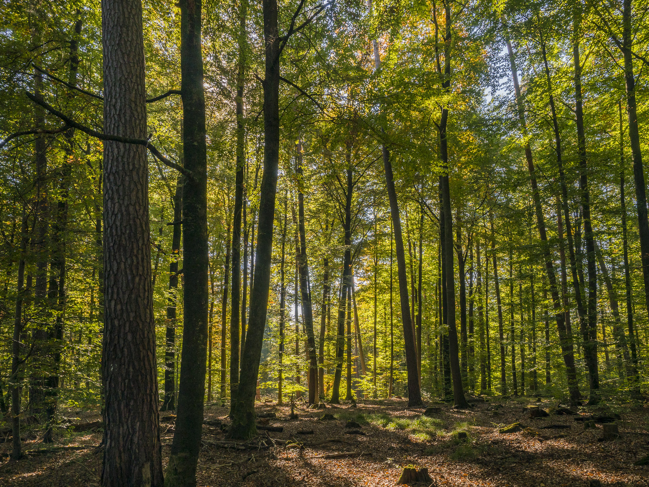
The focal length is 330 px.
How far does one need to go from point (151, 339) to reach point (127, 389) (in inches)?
21.5

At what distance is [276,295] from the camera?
691 inches

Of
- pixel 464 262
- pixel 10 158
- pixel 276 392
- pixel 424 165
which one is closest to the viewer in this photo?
pixel 10 158

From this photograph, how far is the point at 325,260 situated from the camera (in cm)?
1495

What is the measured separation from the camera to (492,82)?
10875 millimetres

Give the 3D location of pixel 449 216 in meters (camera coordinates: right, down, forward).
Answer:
(4.15, -0.89, 10.95)

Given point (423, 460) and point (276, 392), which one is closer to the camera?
point (423, 460)

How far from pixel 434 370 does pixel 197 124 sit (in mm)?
19089

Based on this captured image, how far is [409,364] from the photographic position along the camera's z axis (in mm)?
10844

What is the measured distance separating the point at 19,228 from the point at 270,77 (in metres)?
5.60

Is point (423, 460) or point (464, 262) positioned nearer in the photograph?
point (423, 460)

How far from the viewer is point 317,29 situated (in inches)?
282

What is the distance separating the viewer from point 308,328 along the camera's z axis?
13078 mm

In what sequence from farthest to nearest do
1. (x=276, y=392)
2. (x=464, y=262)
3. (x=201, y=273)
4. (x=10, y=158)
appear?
(x=276, y=392) > (x=464, y=262) > (x=10, y=158) > (x=201, y=273)

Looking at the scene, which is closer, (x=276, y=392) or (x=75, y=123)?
(x=75, y=123)

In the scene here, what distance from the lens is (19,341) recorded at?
5.56m

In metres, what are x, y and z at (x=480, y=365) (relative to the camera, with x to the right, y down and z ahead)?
(9.07, 7.10, 19.22)

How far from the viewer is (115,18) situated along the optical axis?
155 inches

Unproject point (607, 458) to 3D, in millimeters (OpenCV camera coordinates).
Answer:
(4247, 3227, 4949)

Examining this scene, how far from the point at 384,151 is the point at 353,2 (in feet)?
18.6

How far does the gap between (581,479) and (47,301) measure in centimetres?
847

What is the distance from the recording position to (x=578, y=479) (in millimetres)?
4418

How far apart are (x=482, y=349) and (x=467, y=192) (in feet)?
32.5
